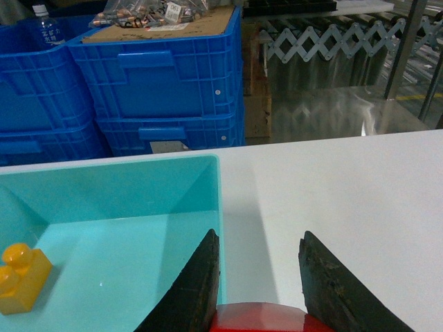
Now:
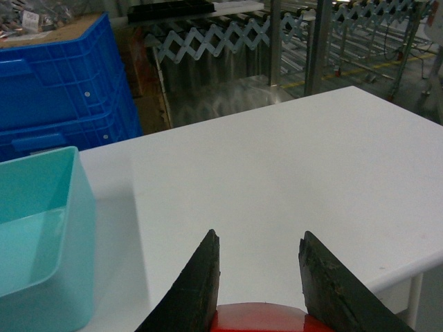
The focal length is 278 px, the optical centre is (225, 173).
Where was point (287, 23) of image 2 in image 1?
[421, 28]
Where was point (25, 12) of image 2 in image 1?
[170, 3]
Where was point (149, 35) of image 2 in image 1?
[262, 31]
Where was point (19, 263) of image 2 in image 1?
[146, 269]
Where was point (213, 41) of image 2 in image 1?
[328, 43]
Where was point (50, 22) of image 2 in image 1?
[189, 14]
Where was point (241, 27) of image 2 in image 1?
[363, 30]
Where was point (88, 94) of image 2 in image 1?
[218, 92]
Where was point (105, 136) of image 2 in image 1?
[223, 137]
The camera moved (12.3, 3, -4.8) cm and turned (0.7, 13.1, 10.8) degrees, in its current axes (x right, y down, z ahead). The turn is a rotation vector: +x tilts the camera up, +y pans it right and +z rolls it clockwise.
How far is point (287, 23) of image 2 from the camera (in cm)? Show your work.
Same point in image 1: (421, 28)
Lens distortion: small
With the camera's turn undone = (421, 28) rotated by (-0.7, -13.1, -10.8) degrees = (312, 23)
Shift in x = 312 − 287 = 25 px
Pixels from centre = 312 − 225 = 87 px
Depth = (focal length × move right − pixels from centre × move ahead) ÷ shift = (278 × 12.3 − 87 × (-4.8)) ÷ 25 = (3419.4 − (-417.6)) ÷ 25 = 3837 ÷ 25 = 153.5 cm
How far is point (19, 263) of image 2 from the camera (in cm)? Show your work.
Same point in image 1: (146, 269)
Lens distortion: small
With the camera's turn undone = (146, 269) rotated by (-0.7, -13.1, -10.8) degrees = (94, 302)
Shift in x = 94 − 19 = 75 px
Pixels from centre = 94 − 225 = -131 px
Depth = (focal length × move right − pixels from centre × move ahead) ÷ shift = (278 × 12.3 − (-131) × (-4.8)) ÷ 75 = (3419.4 − 628.8) ÷ 75 = 2790.6 ÷ 75 = 37.2 cm
